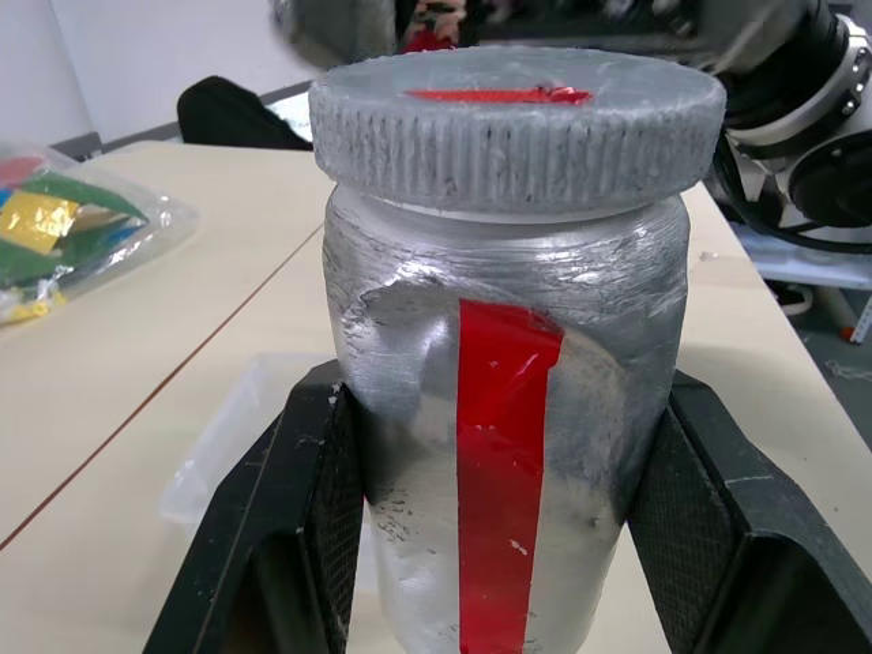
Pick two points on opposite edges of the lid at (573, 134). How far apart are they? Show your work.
Actual size ≈ 4.6 cm
Edges: (312, 134), (717, 134)
Size in pixels = 717 - 312 = 405 px
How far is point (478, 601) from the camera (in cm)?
8.4
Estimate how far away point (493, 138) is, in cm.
5.3
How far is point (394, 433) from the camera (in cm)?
7.3
